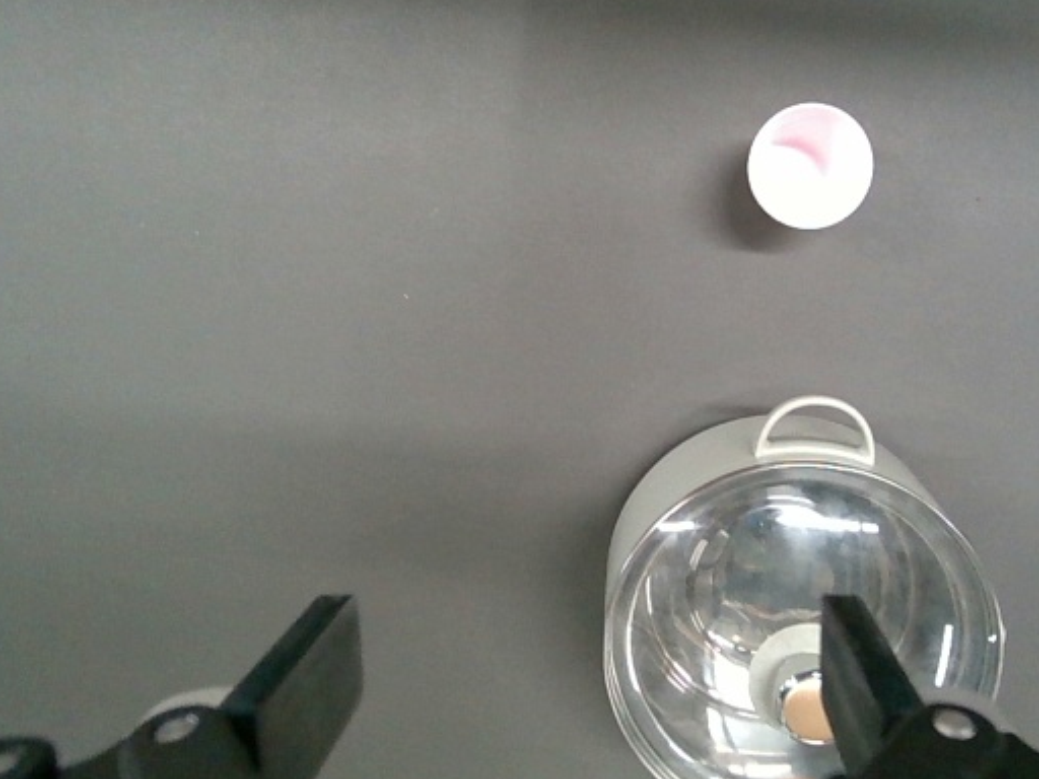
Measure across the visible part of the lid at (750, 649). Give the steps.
Physical size: about 23.0 cm
Edge pixels: (623, 728), (951, 526)
Size in the image = sqrt((951 - 623)^2 + (728 - 526)^2) = 385 px
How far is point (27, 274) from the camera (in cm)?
59.1
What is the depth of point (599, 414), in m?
0.593
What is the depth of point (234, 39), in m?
0.564
